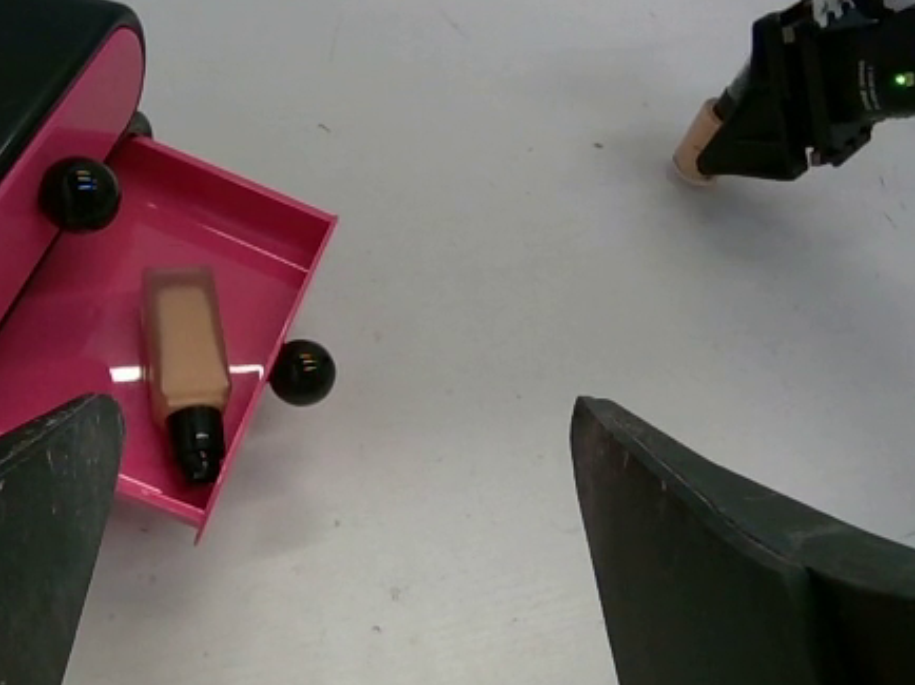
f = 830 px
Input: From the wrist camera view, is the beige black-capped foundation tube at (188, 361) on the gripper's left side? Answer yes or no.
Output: Yes
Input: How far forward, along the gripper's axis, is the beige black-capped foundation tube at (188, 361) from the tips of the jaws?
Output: About 127 millimeters.
